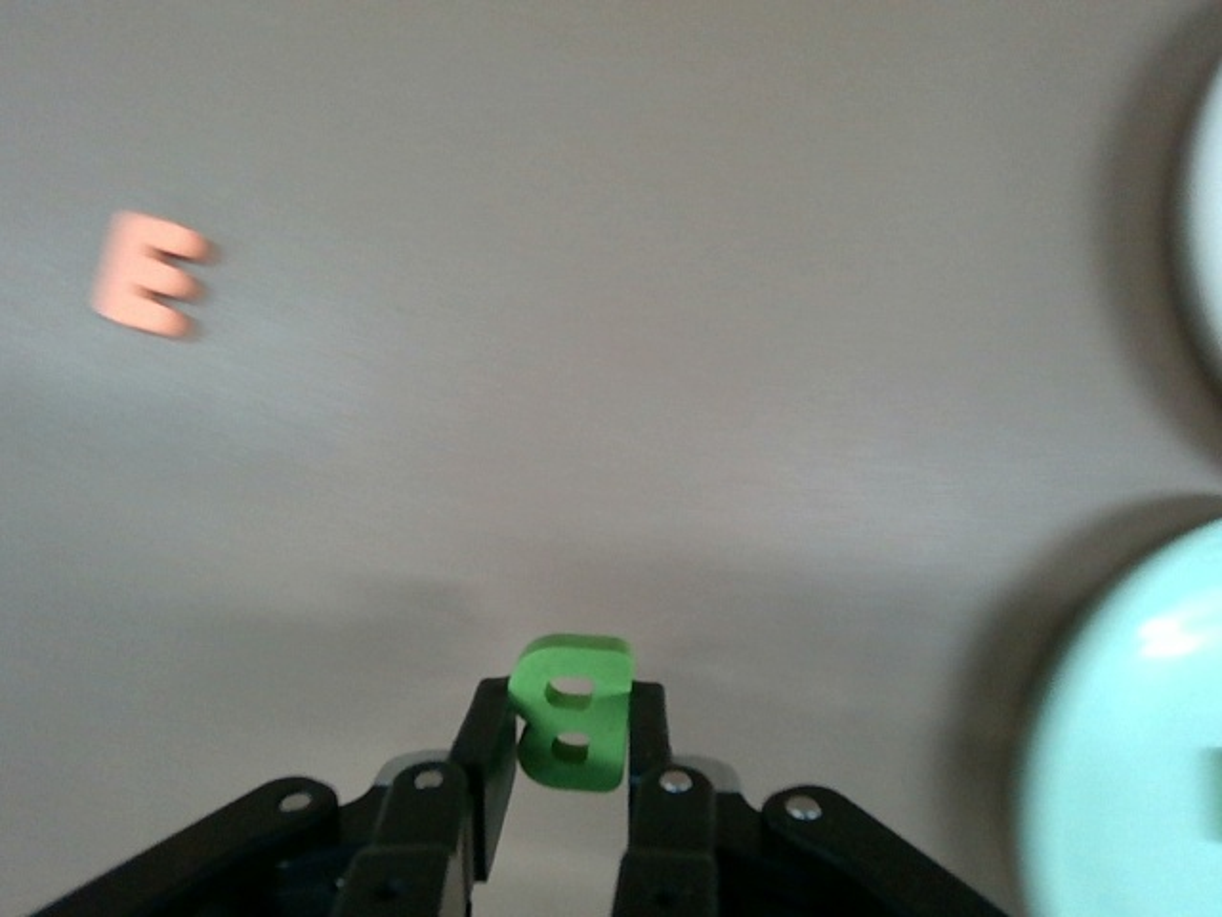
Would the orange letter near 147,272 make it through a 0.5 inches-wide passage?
no
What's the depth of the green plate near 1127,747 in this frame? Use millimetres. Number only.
233
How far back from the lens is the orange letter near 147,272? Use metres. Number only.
0.210
